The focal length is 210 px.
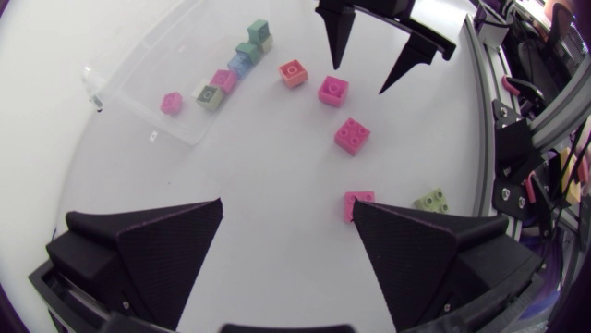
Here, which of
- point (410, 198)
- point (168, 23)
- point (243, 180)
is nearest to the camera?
point (410, 198)

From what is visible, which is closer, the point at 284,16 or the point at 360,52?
the point at 360,52

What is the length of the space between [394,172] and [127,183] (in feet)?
1.397

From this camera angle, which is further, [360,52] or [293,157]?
[360,52]

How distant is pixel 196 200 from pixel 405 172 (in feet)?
0.888

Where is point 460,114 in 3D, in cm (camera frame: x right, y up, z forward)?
(25.7, 5.4, 22.8)

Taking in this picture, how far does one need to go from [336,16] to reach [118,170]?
44.6 cm

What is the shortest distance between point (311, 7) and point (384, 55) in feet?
0.662

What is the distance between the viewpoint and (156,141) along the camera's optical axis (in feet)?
1.037

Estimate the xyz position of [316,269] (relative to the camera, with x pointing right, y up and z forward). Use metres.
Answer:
(0.032, -0.130, 0.202)

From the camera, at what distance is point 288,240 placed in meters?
0.220

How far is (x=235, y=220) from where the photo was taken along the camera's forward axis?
0.787 ft

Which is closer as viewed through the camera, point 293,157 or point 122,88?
point 122,88

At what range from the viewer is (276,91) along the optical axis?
0.299 metres

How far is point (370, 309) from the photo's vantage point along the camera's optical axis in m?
0.170

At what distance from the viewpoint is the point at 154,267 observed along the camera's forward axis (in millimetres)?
48

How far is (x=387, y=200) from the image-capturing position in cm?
21.4

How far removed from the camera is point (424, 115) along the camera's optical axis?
241 mm

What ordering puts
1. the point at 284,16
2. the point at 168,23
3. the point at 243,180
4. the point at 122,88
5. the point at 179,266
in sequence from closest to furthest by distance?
the point at 179,266
the point at 122,88
the point at 243,180
the point at 168,23
the point at 284,16

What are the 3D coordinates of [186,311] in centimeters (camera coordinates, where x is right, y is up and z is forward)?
(-13.8, -22.1, 20.1)

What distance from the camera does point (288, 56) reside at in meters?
0.322

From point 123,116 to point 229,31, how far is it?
13.38 inches

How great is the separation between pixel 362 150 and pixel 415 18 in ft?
1.123
